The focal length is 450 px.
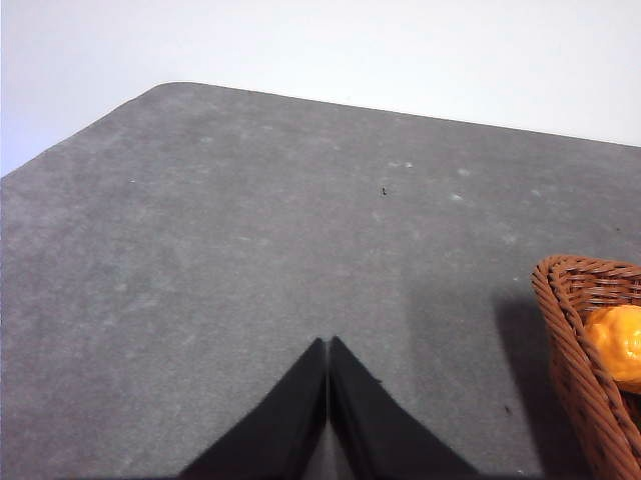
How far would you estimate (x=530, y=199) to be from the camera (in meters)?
0.509

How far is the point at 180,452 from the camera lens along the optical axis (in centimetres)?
21.9

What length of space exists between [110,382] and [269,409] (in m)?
0.198

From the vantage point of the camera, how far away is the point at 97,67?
734mm

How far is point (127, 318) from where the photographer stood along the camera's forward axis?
0.944 feet

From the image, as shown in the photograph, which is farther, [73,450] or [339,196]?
[339,196]

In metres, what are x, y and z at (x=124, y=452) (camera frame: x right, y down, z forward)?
(-0.098, 0.101, 0.216)

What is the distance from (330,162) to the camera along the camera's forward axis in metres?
0.531

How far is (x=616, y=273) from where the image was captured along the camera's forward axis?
28.4 centimetres

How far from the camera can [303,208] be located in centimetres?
43.3

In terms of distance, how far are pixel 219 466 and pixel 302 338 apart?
224mm

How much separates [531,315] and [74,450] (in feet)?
0.979

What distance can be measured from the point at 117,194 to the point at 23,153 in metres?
0.564

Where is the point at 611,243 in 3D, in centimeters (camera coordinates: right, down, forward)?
(27.1, 0.4, 44.6)

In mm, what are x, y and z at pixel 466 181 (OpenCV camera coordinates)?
(154, -67, 529)

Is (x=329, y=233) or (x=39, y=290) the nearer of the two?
(x=39, y=290)

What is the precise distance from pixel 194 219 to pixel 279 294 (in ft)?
0.392

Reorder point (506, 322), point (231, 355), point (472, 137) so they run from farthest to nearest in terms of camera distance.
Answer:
1. point (472, 137)
2. point (506, 322)
3. point (231, 355)

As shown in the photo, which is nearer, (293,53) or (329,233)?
(329,233)

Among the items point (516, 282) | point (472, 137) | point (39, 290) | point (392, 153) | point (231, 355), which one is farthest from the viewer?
point (472, 137)

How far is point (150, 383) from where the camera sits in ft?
0.819

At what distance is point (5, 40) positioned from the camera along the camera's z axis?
72.0 centimetres

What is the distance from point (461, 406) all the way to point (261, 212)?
0.240 meters
